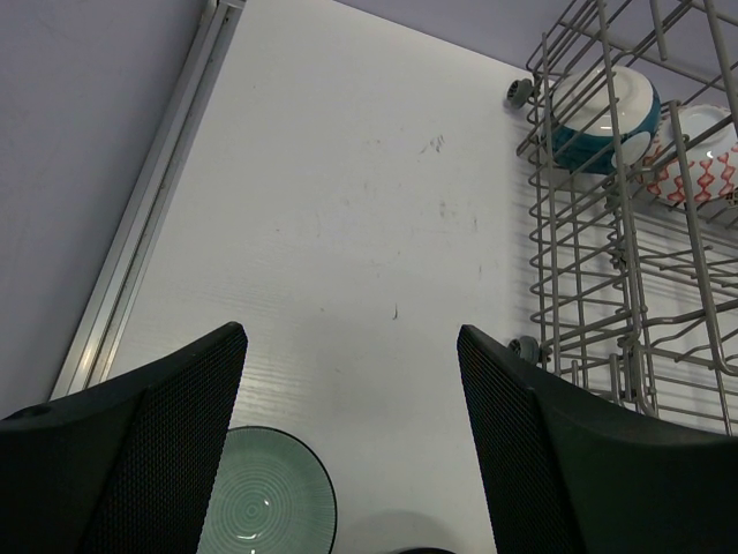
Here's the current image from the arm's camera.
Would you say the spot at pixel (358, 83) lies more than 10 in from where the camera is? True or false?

True.

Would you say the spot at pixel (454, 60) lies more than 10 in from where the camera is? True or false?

True.

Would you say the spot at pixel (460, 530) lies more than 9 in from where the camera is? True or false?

True.

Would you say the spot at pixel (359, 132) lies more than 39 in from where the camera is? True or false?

False.

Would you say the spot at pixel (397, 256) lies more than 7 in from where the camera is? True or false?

True.

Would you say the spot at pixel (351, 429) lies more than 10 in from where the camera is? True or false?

True.

